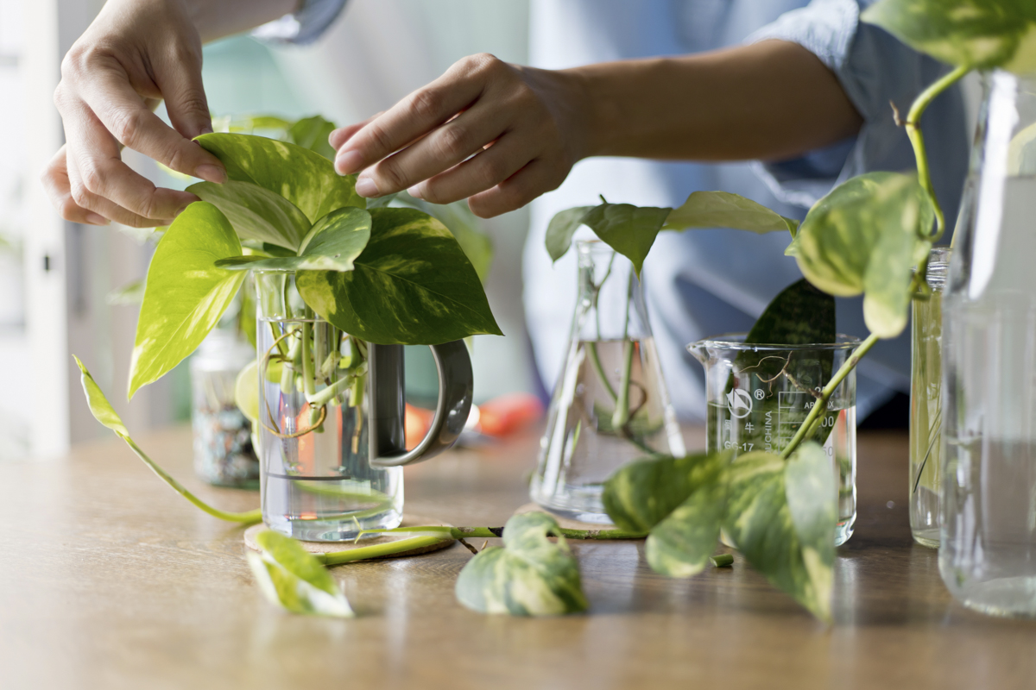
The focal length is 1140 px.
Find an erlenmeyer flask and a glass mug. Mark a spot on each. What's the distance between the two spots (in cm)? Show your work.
Erlenmeyer flask: at (604, 391), depth ≈ 60.1 cm
Glass mug: at (340, 420), depth ≈ 53.1 cm
Difference across the image ≈ 12.8 cm
Depth difference = 60.1 − 53.1 = 7.0 cm
Straight-line distance = √(difference across the image² + depth difference²) = √(12.8² + 7.0²) = 14.6 cm
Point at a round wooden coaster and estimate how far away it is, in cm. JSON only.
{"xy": [363, 541], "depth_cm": 54.0}
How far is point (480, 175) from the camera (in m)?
0.559
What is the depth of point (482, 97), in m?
0.555
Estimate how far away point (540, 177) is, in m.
0.590
